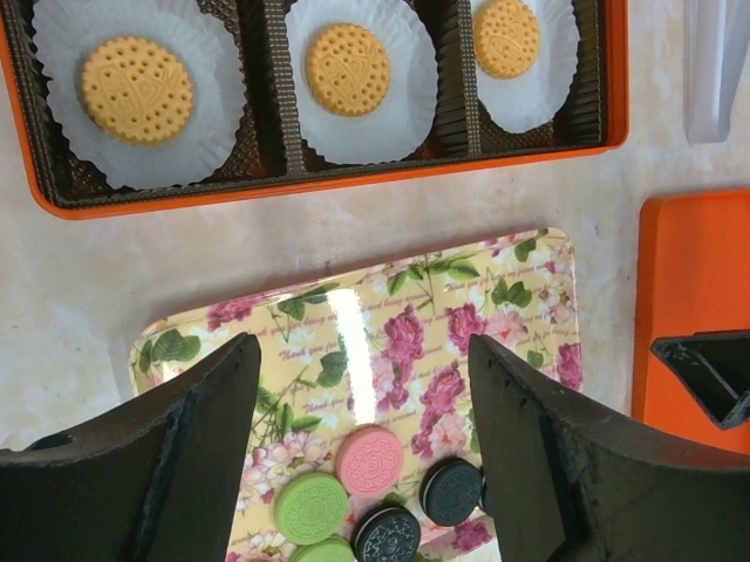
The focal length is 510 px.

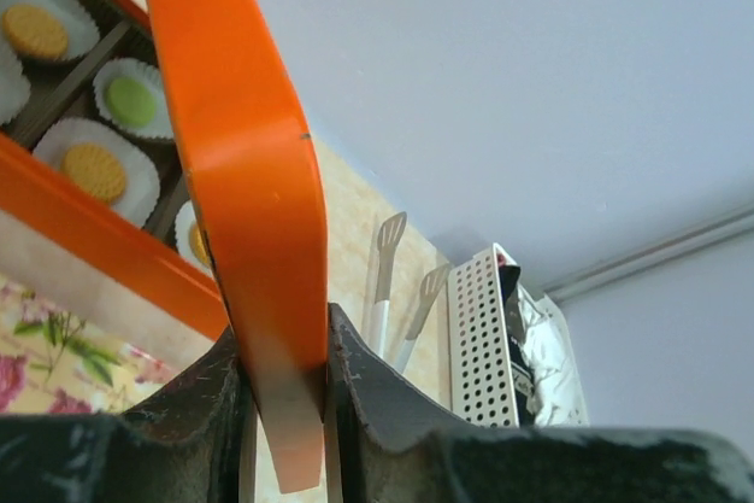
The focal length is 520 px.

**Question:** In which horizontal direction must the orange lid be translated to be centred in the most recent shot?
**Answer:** right

